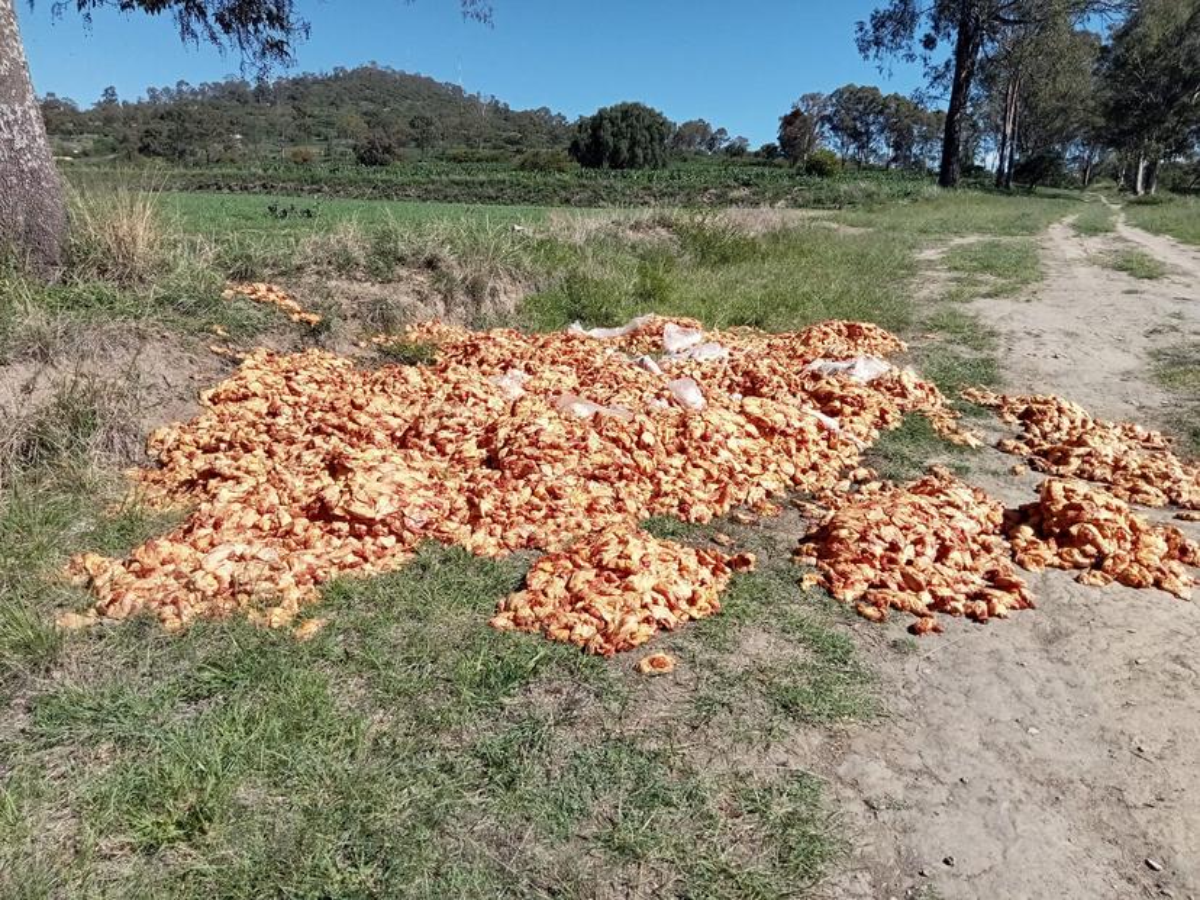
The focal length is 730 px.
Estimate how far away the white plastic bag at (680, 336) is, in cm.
655.9
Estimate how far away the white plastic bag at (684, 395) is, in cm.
475.2
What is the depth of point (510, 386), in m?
4.885
